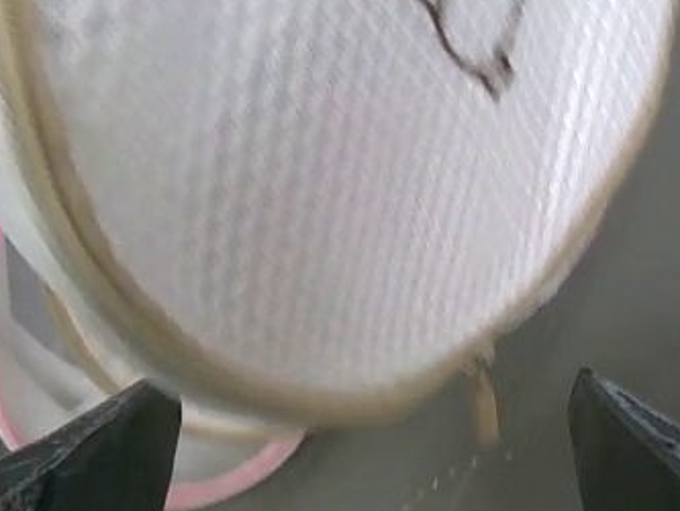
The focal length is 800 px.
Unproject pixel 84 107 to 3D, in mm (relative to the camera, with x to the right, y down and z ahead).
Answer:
(-31, -18, 100)

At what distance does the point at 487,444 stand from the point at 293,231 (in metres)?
0.265

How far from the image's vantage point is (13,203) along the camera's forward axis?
0.104m

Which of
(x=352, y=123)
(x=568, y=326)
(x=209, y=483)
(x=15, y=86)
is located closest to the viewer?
(x=15, y=86)

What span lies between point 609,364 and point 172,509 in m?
0.209

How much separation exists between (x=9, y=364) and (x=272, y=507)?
124 millimetres

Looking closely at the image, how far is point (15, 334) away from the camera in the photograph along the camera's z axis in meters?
0.336

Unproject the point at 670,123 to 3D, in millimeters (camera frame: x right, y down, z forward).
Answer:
(177, -70, 419)

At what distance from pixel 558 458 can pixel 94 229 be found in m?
0.299

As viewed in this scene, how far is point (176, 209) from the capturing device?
111 millimetres

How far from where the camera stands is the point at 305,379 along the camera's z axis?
0.433ft

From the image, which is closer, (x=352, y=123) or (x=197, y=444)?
(x=352, y=123)

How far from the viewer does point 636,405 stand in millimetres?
126

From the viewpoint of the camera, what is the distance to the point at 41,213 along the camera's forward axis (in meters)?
0.103

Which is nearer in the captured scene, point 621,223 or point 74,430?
point 74,430

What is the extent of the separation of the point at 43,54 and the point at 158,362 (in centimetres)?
4.8

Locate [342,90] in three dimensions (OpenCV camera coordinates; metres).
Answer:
(0.000, -0.024, 0.118)

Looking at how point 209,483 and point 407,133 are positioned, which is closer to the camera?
point 407,133

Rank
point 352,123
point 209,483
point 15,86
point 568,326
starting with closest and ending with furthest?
1. point 15,86
2. point 352,123
3. point 209,483
4. point 568,326

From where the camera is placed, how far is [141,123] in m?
0.105

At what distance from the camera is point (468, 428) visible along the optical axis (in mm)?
361

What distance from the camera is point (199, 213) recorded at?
11.3 centimetres
